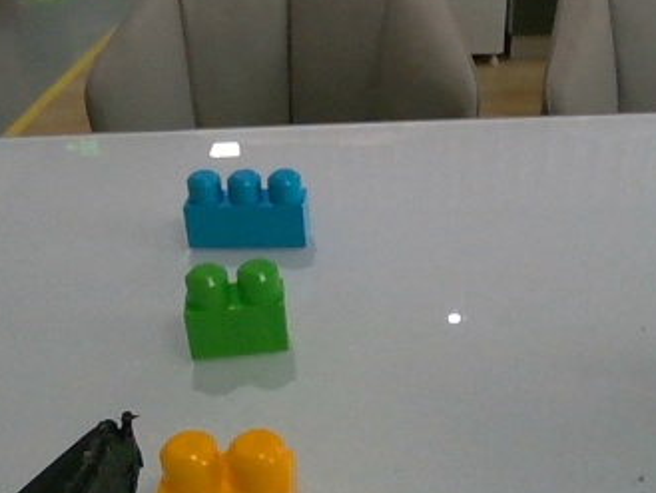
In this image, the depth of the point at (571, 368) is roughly 19.7 inches.
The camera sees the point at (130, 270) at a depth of 24.8 inches.
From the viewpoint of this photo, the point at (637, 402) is 18.4 inches away.
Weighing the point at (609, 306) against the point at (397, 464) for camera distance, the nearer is the point at (397, 464).
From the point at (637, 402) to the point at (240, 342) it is 9.8 inches.
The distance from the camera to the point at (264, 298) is 19.8 inches.
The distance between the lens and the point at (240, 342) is 20.4 inches.
